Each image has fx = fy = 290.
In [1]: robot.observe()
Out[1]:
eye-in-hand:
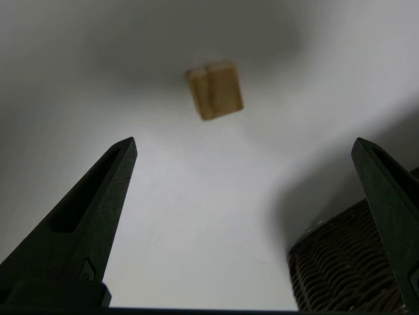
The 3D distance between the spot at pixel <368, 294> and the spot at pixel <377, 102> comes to 14.6 cm.
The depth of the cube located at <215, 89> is 16.5 cm.
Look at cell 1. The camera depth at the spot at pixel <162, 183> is 20.4 cm.
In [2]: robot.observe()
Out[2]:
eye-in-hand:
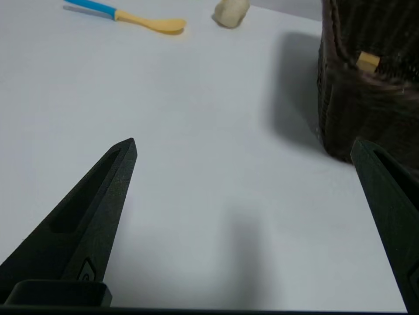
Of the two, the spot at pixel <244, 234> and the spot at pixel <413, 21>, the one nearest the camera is the spot at pixel <244, 234>.
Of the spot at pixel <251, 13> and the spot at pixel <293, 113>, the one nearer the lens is the spot at pixel <293, 113>.
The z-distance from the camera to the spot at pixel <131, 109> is 29.5 cm.
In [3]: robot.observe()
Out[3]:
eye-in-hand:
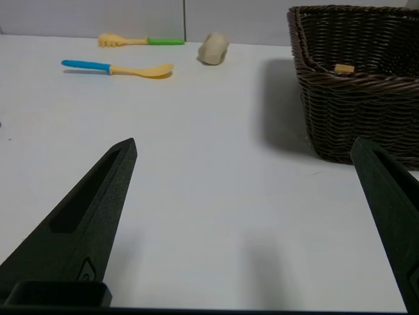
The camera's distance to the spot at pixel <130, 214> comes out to 24.7 cm.
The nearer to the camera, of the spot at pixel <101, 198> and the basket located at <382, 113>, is the spot at pixel <101, 198>.
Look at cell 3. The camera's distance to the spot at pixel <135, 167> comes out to 29.4 cm.
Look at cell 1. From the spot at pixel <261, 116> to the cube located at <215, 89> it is 5.3 cm.
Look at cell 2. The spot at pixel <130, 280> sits 18.3 cm from the camera.
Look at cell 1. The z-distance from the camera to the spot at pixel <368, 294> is 17.7 cm.
